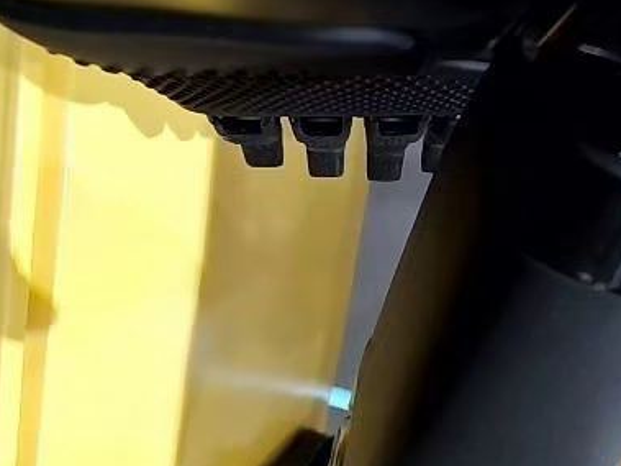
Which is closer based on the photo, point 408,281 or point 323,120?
point 408,281

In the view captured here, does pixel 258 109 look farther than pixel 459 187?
Yes

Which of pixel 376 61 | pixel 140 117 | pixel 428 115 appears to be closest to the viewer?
pixel 376 61

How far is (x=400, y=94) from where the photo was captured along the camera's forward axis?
0.09 m

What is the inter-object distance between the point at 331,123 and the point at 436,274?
7.2 cm

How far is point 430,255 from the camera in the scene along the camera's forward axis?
79 mm

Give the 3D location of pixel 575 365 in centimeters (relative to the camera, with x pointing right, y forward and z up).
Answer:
(4.1, 7.3, -2.0)

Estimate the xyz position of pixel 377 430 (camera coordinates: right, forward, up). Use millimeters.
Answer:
(14, 99, -39)

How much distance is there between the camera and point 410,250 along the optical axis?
85mm

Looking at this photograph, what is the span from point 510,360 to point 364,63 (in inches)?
2.06

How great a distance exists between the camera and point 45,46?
8.2cm

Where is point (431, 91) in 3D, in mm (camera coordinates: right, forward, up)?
(20, 80, 24)

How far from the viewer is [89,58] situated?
8.2 centimetres

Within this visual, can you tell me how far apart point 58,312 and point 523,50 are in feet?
0.49

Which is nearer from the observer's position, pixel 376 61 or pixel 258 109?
pixel 376 61

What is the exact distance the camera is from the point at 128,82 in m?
0.17

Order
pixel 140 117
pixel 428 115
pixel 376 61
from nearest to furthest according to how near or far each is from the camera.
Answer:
1. pixel 376 61
2. pixel 428 115
3. pixel 140 117

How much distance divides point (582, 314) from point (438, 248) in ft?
0.07

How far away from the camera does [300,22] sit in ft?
0.21

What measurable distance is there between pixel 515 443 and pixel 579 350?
2.3 cm

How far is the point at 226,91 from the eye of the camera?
0.11 metres

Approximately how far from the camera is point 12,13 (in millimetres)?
74
